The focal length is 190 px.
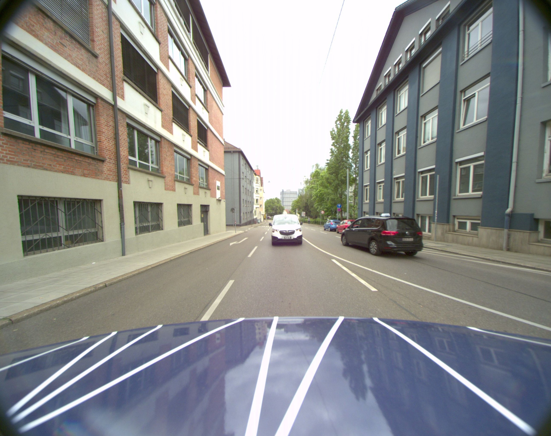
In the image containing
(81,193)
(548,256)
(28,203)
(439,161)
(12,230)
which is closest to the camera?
(12,230)

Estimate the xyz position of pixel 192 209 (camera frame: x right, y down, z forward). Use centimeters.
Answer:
(-646, -84, 1487)

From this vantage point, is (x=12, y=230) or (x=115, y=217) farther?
(x=115, y=217)

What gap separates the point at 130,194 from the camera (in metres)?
8.58

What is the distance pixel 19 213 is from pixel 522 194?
17563 millimetres

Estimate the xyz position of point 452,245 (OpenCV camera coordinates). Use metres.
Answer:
(10.12, 1.48, 11.12)

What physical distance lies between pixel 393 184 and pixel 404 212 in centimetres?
315

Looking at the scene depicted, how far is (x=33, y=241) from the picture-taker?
17.6 ft

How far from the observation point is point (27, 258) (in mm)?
5223

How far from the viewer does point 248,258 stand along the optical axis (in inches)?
323

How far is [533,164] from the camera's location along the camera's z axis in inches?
310

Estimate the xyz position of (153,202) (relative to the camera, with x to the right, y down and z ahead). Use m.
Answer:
(-6.49, -0.91, 10.20)

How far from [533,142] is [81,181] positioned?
17.2 meters

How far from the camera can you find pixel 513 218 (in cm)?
846

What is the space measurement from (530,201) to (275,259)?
10.8 metres

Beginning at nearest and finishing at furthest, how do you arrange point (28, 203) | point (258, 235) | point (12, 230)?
point (12, 230) < point (28, 203) < point (258, 235)

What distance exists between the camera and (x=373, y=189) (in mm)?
20728

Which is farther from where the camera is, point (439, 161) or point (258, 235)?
point (258, 235)

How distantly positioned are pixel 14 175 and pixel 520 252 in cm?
1731

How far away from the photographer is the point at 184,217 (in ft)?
45.6

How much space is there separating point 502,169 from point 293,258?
10.5 m

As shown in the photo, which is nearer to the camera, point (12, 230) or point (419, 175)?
point (12, 230)

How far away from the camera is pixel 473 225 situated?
10686 mm
